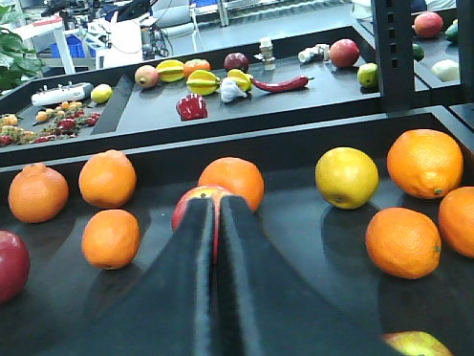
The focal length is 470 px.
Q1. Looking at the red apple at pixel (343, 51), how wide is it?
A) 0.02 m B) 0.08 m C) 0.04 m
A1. B)

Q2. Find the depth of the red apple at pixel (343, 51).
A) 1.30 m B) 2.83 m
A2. A)

